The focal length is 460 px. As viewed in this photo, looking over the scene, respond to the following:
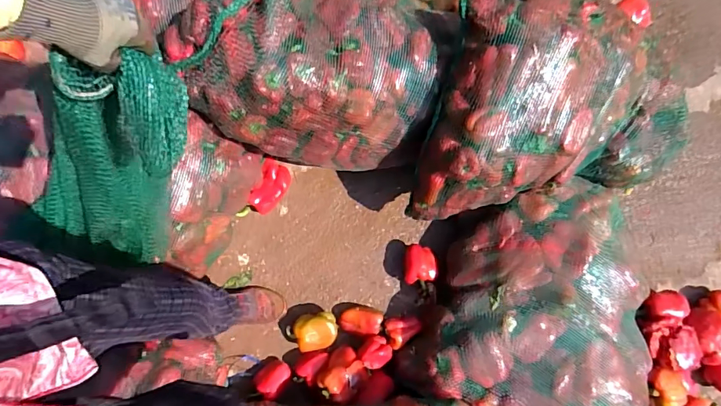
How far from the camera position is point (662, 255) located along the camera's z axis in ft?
3.85

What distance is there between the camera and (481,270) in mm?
1043

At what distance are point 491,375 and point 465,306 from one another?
150mm

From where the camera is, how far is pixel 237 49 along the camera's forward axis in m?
0.85

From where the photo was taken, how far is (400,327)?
3.632 feet

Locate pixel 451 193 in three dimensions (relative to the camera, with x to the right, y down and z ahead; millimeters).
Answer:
(190, -21, 957)

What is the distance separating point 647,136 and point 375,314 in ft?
2.45

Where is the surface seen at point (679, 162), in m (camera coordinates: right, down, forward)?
(0.854, -0.108, 1.220)

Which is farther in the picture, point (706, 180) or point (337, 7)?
point (706, 180)

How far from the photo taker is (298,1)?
2.878ft

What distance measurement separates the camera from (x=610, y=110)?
964 mm

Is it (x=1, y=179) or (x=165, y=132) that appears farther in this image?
(x=1, y=179)

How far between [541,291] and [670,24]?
36.27 inches

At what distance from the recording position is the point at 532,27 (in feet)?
2.82

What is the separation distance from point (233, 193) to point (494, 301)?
2.114 ft

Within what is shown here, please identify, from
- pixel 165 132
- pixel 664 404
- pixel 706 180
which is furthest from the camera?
pixel 706 180

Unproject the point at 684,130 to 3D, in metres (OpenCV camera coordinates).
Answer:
(0.770, -0.172, 1.082)

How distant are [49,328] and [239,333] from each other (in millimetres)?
754

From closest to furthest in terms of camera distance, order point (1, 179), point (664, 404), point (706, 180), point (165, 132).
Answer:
point (165, 132) → point (1, 179) → point (664, 404) → point (706, 180)

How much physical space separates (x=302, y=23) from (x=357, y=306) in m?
0.68

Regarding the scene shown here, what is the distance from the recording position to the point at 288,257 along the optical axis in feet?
3.94

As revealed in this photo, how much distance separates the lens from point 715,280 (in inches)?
46.09

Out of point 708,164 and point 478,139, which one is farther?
point 708,164
